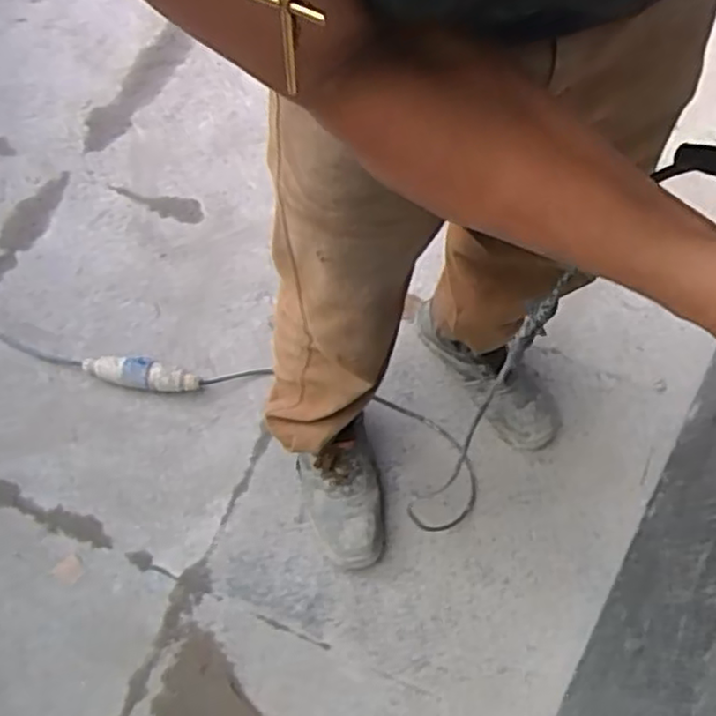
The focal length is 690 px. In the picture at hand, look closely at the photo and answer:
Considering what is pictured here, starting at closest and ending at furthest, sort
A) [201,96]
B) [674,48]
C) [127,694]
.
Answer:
[674,48] < [127,694] < [201,96]

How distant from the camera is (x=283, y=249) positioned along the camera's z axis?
64.6cm

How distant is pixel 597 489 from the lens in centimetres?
109.9

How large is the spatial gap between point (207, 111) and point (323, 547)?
906 millimetres

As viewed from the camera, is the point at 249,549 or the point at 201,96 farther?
the point at 201,96

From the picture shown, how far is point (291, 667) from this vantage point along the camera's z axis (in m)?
0.99

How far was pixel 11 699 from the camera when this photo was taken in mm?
985

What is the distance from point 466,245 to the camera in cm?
86.2

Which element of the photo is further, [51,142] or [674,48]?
[51,142]

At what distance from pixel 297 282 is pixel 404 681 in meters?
0.65

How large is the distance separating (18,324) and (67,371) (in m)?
0.12

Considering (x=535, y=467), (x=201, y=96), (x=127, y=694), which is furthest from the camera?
(x=201, y=96)

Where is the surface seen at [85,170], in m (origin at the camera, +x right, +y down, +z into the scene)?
(-0.525, -0.361, 1.318)

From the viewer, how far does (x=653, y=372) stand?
1170 millimetres

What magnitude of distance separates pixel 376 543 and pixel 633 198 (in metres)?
0.80

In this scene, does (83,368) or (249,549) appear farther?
(83,368)

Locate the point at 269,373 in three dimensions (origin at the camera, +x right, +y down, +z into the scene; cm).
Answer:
(-15.2, 2.7, 117.8)

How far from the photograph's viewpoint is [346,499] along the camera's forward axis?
103.0 centimetres

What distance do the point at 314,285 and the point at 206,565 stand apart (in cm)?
58.4

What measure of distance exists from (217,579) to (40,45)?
114.6cm

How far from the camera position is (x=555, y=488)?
1.09m

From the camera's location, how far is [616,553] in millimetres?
1054

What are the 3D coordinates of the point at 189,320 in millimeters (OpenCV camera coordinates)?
(-299, -66, 1215)
